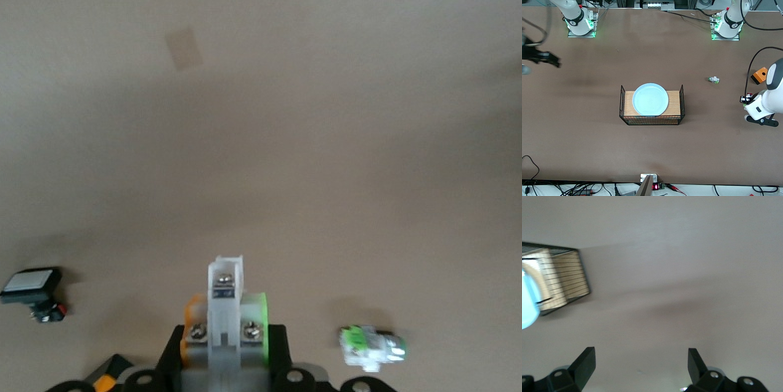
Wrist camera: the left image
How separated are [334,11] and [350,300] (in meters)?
0.275

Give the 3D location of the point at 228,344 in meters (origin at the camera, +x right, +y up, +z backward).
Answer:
(-0.011, -0.050, -0.129)

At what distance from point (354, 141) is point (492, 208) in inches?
5.87

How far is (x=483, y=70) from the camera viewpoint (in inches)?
12.33

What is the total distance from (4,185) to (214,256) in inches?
8.33

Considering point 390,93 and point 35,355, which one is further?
point 35,355

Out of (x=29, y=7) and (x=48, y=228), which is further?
(x=48, y=228)

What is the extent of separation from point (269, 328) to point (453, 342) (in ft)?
1.181

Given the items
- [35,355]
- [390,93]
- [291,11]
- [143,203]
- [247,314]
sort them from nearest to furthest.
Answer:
[247,314] → [291,11] → [390,93] → [143,203] → [35,355]

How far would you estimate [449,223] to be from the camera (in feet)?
1.208

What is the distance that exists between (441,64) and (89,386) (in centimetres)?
32.4

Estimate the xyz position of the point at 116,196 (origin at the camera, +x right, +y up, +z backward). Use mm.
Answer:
(-136, -1, -362)

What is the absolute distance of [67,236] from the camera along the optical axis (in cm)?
38.0

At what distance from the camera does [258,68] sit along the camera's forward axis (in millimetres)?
315

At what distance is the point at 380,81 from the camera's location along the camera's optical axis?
0.318m

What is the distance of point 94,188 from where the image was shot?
359 millimetres

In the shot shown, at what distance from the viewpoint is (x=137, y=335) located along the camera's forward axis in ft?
1.408

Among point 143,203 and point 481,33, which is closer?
point 481,33

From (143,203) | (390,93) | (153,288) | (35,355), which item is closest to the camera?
(390,93)

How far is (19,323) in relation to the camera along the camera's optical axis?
42.6cm

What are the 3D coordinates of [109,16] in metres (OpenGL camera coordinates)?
(-0.119, 0.141, -0.301)

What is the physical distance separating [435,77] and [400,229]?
14.0cm

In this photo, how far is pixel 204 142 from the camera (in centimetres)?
34.0
